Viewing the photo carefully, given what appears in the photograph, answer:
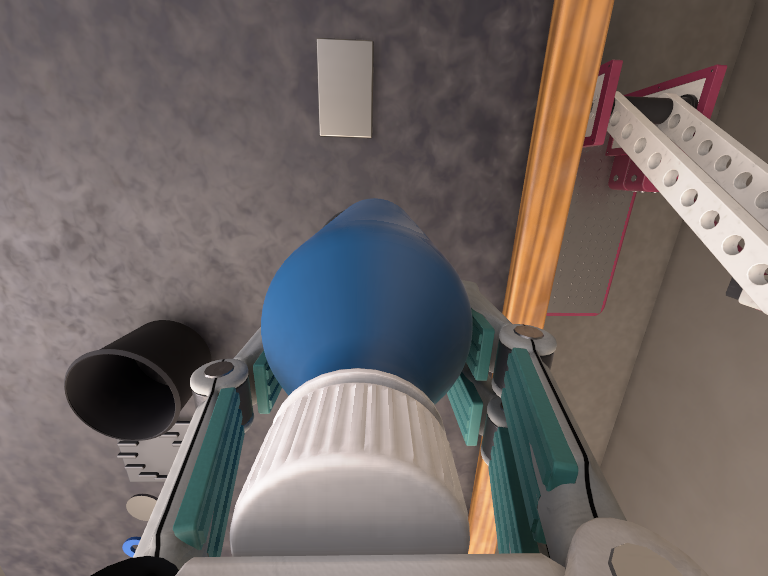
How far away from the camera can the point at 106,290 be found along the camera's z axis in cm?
62.6

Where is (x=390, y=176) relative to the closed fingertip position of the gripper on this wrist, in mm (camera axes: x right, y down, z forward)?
(16, -222, 442)

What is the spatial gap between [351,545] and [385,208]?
5.19 inches

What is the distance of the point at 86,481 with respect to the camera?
0.785 metres

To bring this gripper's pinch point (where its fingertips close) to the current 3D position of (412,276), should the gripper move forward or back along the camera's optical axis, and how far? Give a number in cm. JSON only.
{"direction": "back", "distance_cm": 5.2}

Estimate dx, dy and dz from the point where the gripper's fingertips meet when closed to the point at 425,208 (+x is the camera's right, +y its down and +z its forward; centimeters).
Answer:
(8.2, -17.0, 46.3)

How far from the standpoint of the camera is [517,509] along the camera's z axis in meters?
0.069

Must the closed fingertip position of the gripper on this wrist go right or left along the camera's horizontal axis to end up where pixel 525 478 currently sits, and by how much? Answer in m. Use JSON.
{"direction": "right", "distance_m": 0.032}

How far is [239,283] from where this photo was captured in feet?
2.063

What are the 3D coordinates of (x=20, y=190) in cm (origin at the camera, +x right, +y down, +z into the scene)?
(-64.1, -17.2, 56.1)

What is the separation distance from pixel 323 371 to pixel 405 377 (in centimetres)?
1.5

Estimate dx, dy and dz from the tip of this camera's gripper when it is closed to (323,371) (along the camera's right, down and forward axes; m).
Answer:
(-0.007, -0.007, -0.070)

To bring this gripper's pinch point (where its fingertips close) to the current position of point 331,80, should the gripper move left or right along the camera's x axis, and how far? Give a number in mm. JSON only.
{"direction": "left", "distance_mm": 80}

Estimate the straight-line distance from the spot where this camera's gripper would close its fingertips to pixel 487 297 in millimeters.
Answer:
568

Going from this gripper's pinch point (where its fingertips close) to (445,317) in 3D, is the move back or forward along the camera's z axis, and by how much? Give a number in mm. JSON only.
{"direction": "back", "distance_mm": 51}

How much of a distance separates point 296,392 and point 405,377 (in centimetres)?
2.0

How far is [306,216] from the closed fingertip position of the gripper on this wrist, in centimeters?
50.6

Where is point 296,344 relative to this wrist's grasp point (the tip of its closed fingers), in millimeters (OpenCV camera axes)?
(-15, -10, -59)

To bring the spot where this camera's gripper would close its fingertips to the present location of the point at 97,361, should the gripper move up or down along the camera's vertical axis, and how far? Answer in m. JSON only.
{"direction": "down", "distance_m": 0.110}

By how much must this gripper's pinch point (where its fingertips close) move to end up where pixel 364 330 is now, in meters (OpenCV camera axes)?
(0.001, -0.014, -0.064)
